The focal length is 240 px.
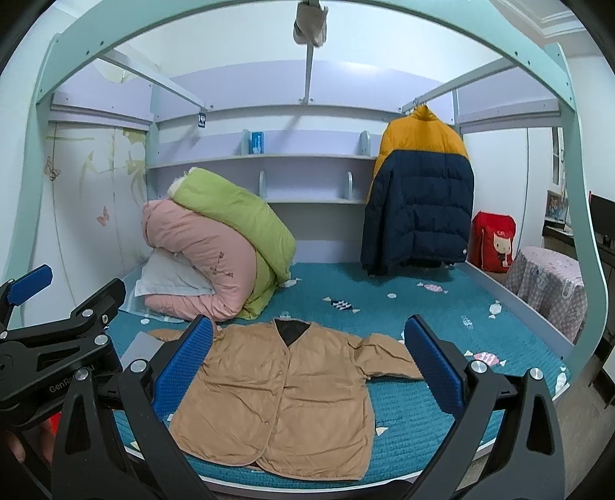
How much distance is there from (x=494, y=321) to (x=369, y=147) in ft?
3.311

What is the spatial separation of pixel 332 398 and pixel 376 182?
0.825 m

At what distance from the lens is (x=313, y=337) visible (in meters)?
0.745

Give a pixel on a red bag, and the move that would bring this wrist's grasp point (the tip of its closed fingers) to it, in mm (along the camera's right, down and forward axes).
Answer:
[494,242], offset (1239, -91, 1071)

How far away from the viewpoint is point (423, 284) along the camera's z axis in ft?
3.667

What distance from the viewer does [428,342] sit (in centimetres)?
8.5

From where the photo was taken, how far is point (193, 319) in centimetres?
79.9

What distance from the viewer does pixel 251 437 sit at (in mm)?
388

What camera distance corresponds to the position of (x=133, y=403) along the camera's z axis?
0.153 ft

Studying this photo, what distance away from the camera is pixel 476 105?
2.826ft

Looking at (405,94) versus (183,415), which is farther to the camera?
(405,94)

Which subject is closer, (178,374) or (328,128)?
(178,374)

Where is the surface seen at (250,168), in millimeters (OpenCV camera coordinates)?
(-303, -446, 1197)

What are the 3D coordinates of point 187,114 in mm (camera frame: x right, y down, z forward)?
(-696, -795, 1084)

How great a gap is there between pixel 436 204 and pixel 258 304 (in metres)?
0.905

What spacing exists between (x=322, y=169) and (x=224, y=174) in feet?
1.763

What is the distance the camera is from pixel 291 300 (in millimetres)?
1019

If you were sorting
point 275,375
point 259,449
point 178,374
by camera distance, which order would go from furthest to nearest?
point 275,375, point 259,449, point 178,374
